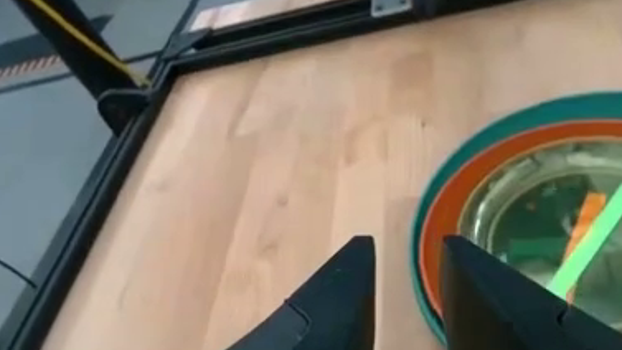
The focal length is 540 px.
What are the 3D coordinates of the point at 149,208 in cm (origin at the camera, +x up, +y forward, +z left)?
(-3.5, 57.6, 16.8)

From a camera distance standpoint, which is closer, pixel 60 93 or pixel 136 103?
pixel 136 103

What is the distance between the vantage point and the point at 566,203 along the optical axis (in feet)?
1.146

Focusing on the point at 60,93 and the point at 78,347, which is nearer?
the point at 78,347

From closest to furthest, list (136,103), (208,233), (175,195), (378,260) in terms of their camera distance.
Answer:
(378,260) → (208,233) → (175,195) → (136,103)

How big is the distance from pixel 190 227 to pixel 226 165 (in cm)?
8.3

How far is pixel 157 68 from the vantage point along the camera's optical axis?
0.765m

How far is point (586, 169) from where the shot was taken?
353 mm

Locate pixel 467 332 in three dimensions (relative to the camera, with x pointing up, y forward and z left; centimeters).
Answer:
(-2.6, 8.6, -2.6)

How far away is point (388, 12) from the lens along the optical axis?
2.163 ft

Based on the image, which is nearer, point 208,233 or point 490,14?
point 208,233

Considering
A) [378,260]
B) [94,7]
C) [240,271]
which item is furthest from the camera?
[94,7]

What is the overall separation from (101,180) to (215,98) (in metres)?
0.171

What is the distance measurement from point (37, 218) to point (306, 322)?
8.856 ft

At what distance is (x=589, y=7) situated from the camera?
56.2cm

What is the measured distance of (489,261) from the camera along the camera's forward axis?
0.294 feet

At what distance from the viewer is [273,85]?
67.0cm

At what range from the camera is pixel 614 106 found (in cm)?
38.5

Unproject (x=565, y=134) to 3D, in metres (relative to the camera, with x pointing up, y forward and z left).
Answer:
(0.029, 0.368, -0.183)

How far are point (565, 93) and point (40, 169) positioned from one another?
278.5 cm

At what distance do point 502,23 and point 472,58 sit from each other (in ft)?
0.229

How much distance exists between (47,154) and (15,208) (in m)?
0.377

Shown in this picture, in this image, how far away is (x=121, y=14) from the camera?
398.2cm
